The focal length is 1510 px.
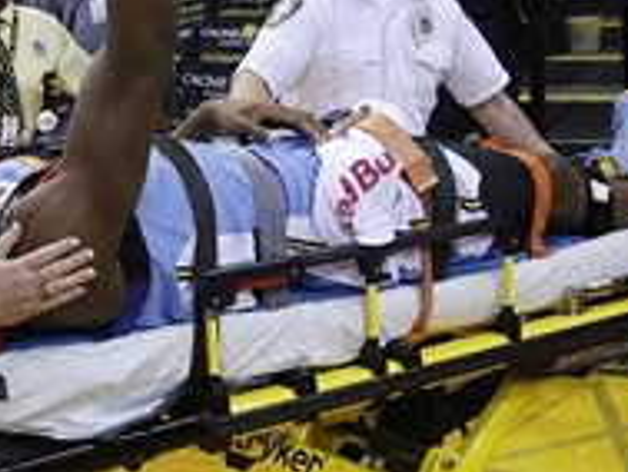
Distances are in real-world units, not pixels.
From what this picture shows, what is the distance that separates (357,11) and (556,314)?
877 millimetres

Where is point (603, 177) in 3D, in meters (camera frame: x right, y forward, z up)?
(0.61, 3.32, 0.13)

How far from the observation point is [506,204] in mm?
2954

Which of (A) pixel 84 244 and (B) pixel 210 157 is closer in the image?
(A) pixel 84 244

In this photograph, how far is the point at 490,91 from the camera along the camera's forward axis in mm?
3641

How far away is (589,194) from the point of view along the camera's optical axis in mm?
3180

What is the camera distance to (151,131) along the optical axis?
2217 millimetres

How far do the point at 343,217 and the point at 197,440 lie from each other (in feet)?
1.61

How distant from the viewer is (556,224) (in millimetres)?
3132

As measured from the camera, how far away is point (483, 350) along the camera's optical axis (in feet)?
9.33

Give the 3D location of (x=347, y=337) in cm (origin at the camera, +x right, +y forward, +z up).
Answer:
(6, 268, -18)

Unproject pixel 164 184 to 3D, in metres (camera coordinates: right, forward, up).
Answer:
(-0.25, 2.53, 0.09)

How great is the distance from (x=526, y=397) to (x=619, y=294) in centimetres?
30

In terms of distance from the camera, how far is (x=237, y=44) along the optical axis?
8039 mm

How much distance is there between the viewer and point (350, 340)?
8.81 feet

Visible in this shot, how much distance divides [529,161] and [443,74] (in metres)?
0.63

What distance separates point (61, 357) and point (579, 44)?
15.5 feet

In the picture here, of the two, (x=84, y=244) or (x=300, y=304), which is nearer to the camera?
(x=84, y=244)

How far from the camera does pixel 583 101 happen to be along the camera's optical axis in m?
6.75

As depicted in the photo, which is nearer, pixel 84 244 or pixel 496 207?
pixel 84 244

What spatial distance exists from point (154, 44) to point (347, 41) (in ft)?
4.58
